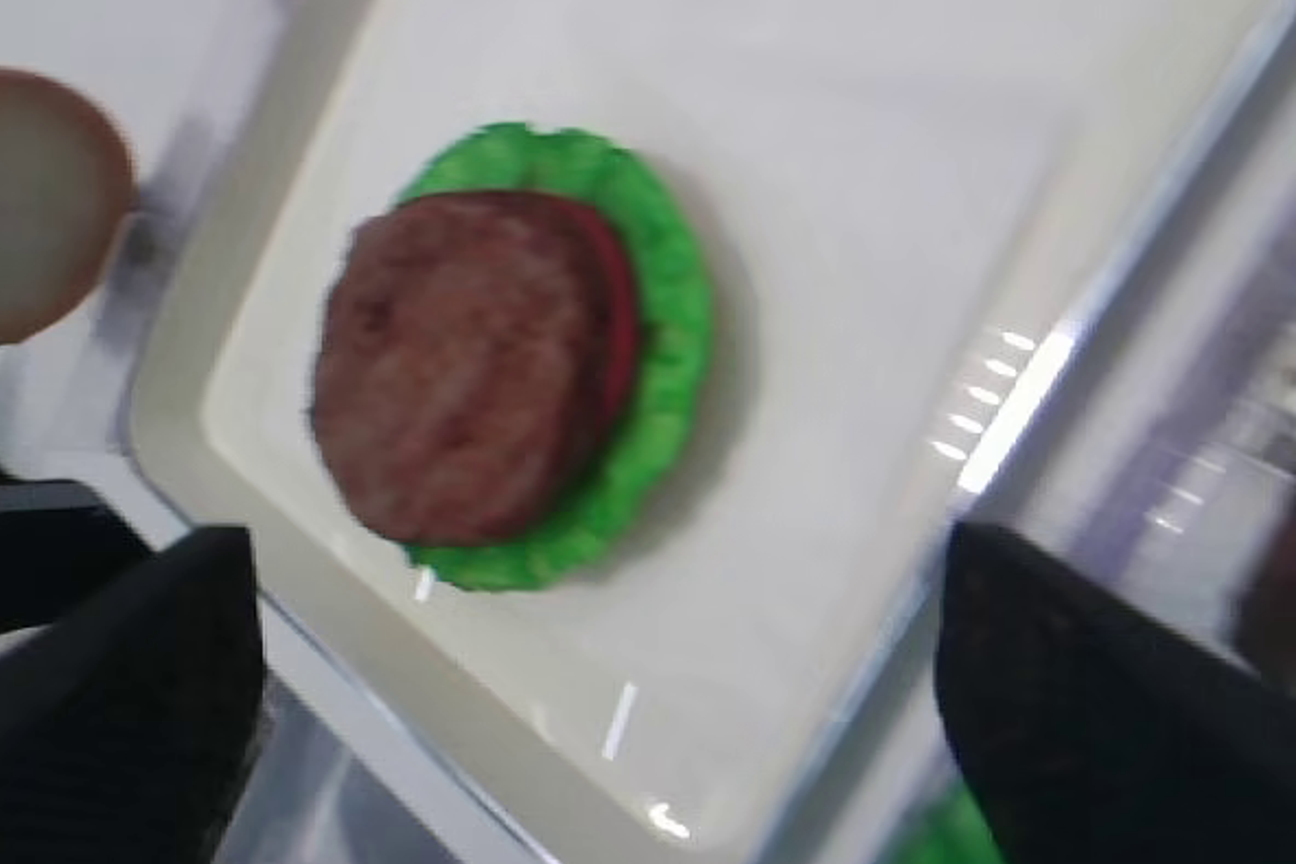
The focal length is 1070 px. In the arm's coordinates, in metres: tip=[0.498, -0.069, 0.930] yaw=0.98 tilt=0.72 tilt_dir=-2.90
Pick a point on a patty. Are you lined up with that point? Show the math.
Patty: pixel (460, 375)
Going straight down, the gripper lands at: (935, 532)
Offset right in the image ≈ -0.099 m
Offset up in the image ≈ 0.036 m
Image right, in the arm's axes = (cos(yaw), sin(yaw)) = (cos(0.98), sin(0.98)) = (0.557, 0.830)
Image up, in the arm's axes = (-sin(yaw), cos(yaw)) = (-0.830, 0.557)
Move = offset right × image right + offset up × image up = -0.099 × (0.557, 0.830) + 0.036 × (-0.830, 0.557) = (-0.085, -0.062) m
New position = tip + move = (0.498, -0.069) + (-0.085, -0.062) = (0.413, -0.131) m
Distance to move = √((-0.085)² + (-0.062)²) = 0.105 m
Lined up (within 0.02 m)? 0.105 ≥ 0.02, so no
